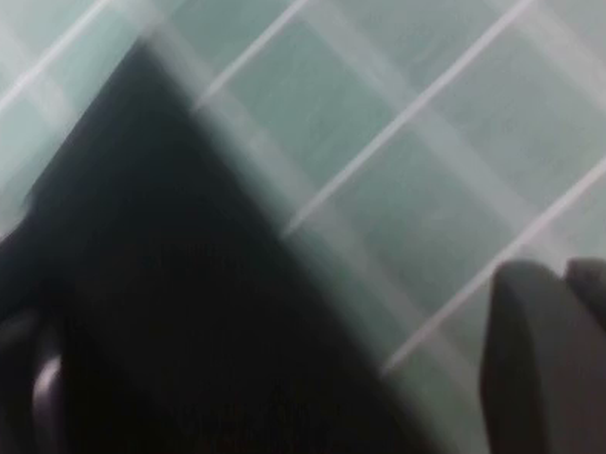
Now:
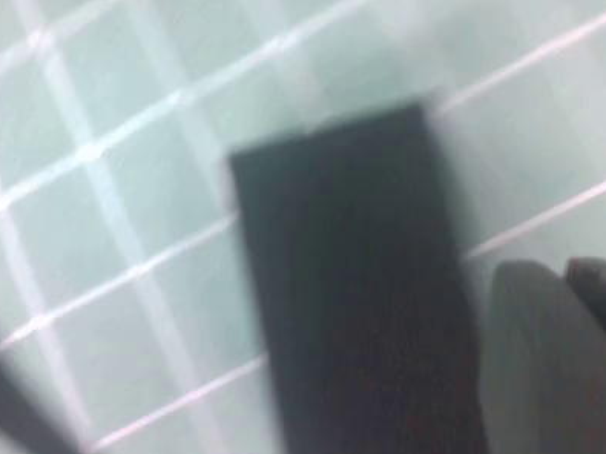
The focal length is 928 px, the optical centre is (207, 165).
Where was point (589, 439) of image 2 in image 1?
on the gripper
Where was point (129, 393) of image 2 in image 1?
out of view
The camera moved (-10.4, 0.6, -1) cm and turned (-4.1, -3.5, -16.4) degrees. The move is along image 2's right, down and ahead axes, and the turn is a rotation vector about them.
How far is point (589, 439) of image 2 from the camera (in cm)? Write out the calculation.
In image 1: it moves with the camera, so can't triangulate
Depth by eye ≈ 8.1 cm
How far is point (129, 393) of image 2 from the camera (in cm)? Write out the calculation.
In image 1: out of view, so can't triangulate
Depth by eye ≈ 34.9 cm
